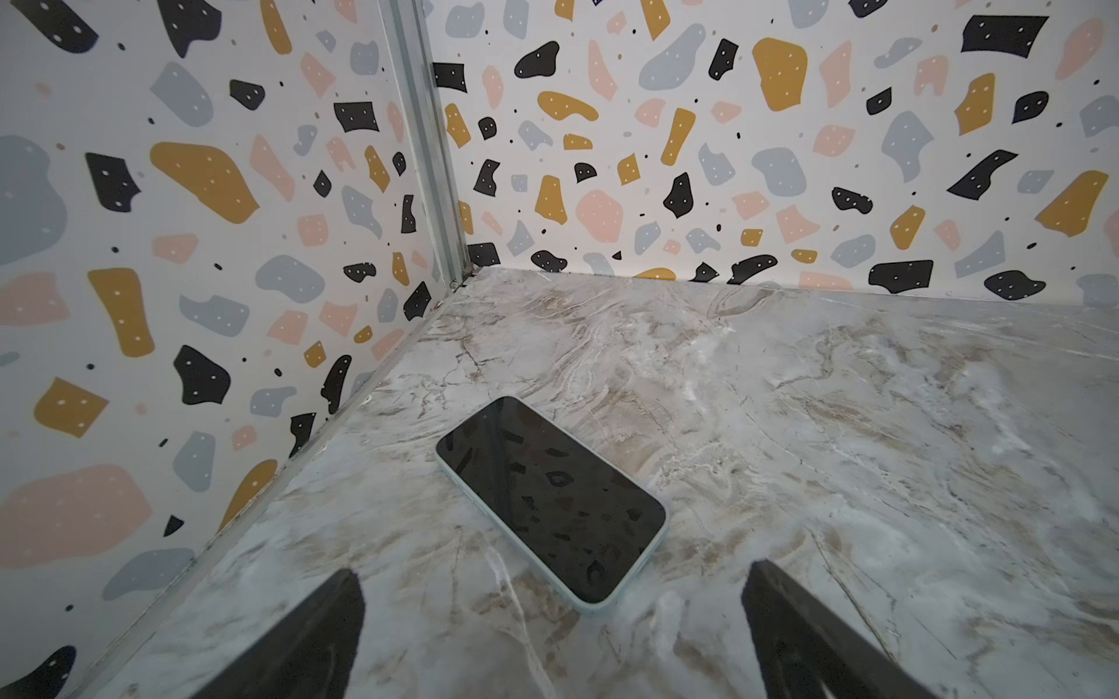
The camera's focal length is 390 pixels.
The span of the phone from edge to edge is 0.072 m.
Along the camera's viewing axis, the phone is 0.223 m out.
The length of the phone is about 0.147 m.
